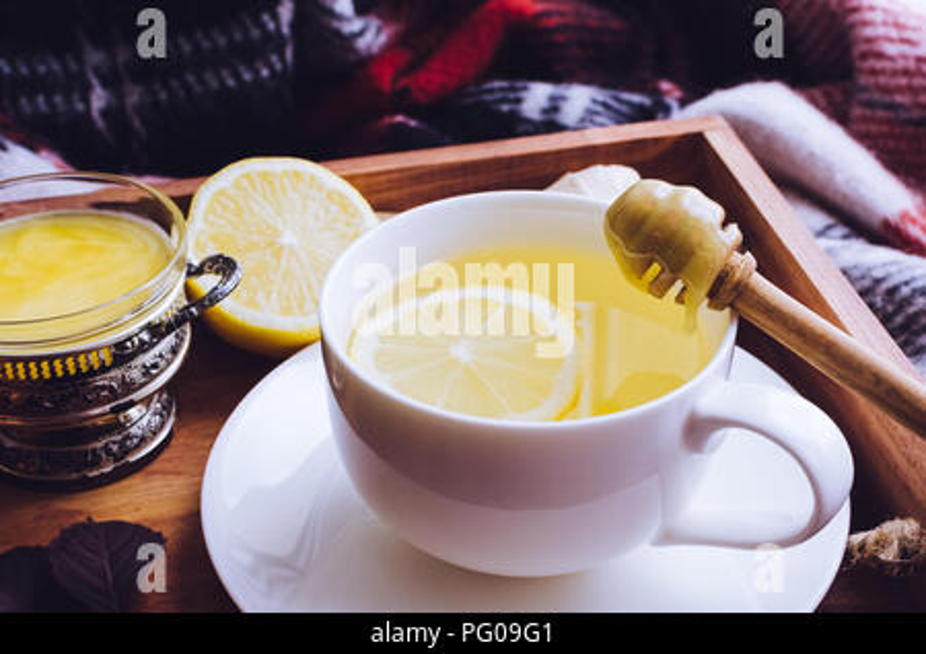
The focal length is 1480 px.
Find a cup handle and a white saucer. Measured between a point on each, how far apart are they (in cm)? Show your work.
Cup handle: pixel (782, 432), depth ≈ 32.8 cm
White saucer: pixel (369, 568), depth ≈ 36.8 cm
Offset in the image plane ≈ 10.1 cm
Depth offset = 36.8 − 32.8 = 4.0 cm
Straight-line distance = √(offset in the image plane² + depth offset²) = √(10.1² + 4.0²) = 10.9 cm
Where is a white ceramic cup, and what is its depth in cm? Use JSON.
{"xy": [552, 463], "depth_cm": 32.8}
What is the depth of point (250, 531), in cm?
37.5
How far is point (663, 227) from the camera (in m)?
0.353
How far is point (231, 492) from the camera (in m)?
0.385
